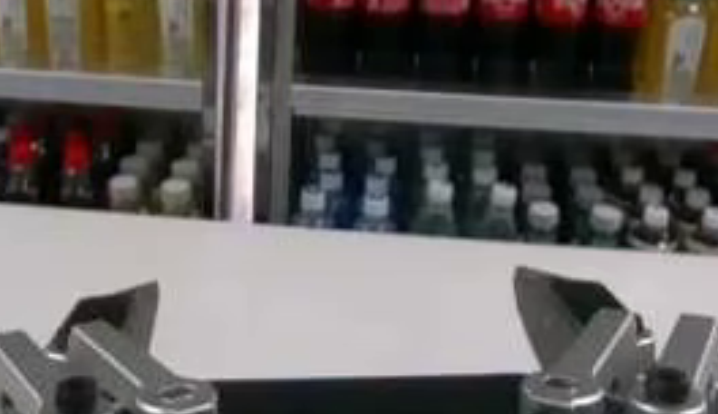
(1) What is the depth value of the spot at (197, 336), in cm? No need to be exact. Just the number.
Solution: 50
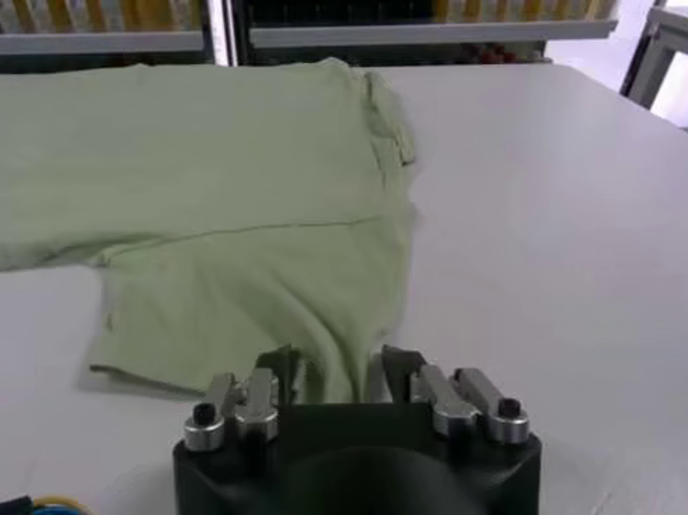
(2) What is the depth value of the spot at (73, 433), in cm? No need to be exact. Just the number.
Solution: 21
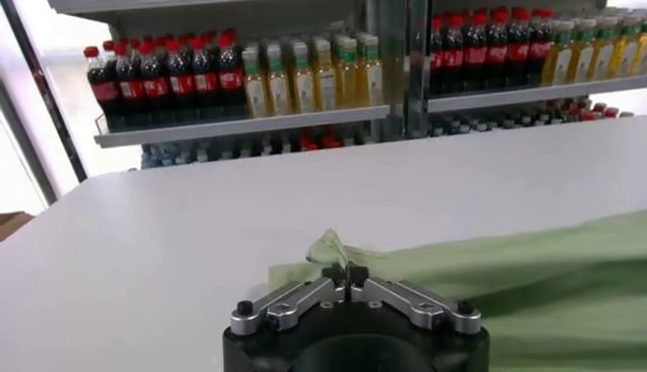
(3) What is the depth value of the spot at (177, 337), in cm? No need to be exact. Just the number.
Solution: 23
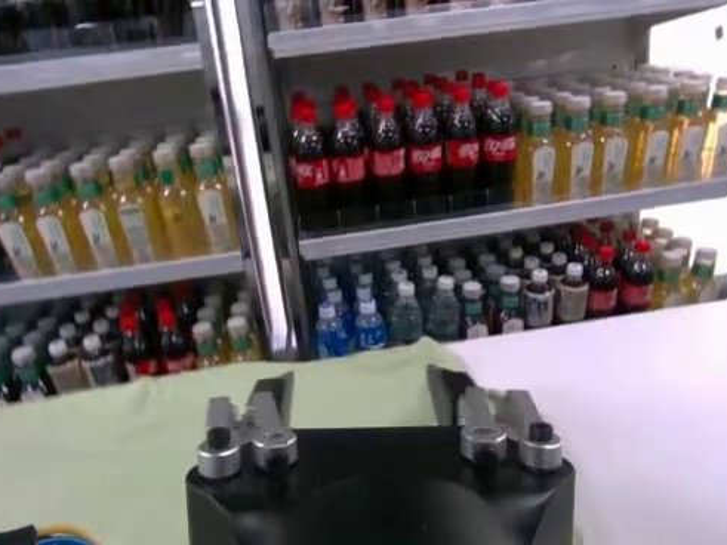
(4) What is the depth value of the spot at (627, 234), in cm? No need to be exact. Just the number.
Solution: 107
